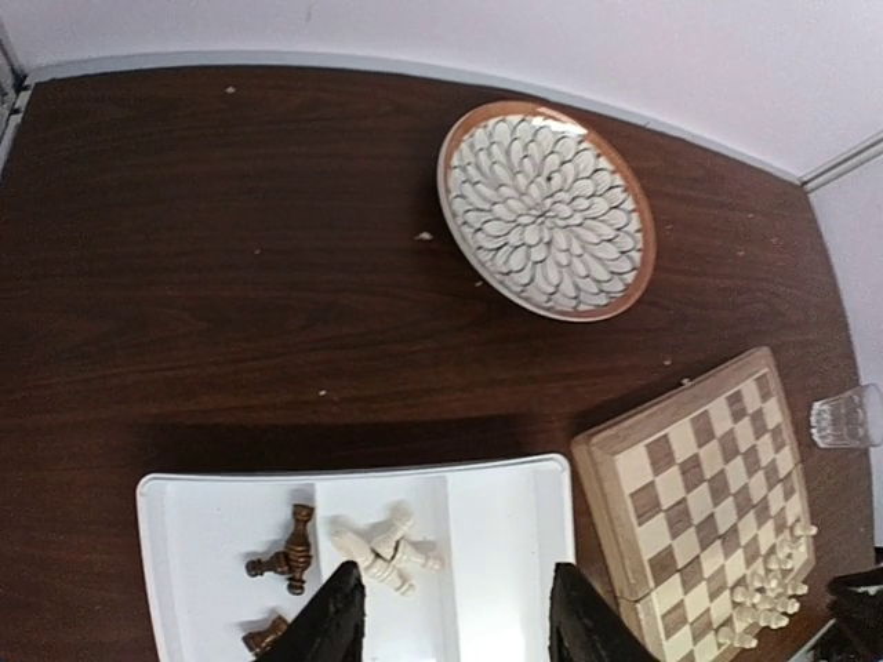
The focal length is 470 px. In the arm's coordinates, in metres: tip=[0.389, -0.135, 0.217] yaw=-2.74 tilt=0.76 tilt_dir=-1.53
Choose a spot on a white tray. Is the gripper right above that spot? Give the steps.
White tray: at (498, 517)
Where the gripper would land: (355, 509)
Gap right in the image ~ 0.101 m
Gap up in the image ~ -0.008 m
Image right, in the arm's axes = (cos(yaw), sin(yaw)) = (cos(-2.74), sin(-2.74)) = (-0.920, -0.391)
Image up, in the arm's axes = (-sin(yaw), cos(yaw)) = (0.391, -0.920)
Move = gap right * image right + gap up * image up = 0.101 * (-0.920, -0.391) + (-0.008) * (0.391, -0.920) = (-0.096, -0.032) m
Goal = tip + move = (0.389, -0.135) + (-0.096, -0.032) = (0.293, -0.167) m
Distance to move = sqrt((-0.096)**2 + (-0.032)**2) = 0.101 m
Lined up (within 0.02 m)? 0.101 >= 0.02, so no
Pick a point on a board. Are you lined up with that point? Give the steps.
Board: at (694, 486)
Where the gripper would land: (355, 509)
Gap right in the image ~ 0.284 m
Gap up in the image ~ 0.003 m
Image right, in the arm's axes = (cos(yaw), sin(yaw)) = (cos(-2.74), sin(-2.74)) = (-0.920, -0.391)
Image up, in the arm's axes = (-sin(yaw), cos(yaw)) = (0.391, -0.920)
Move = gap right * image right + gap up * image up = 0.284 * (-0.920, -0.391) + 0.003 * (0.391, -0.920) = (-0.260, -0.114) m
Goal = tip + move = (0.389, -0.135) + (-0.260, -0.114) = (0.129, -0.249) m
Distance to move = sqrt((-0.260)**2 + (-0.114)**2) = 0.284 m
Lined up (within 0.02 m)? 0.284 >= 0.02, so no
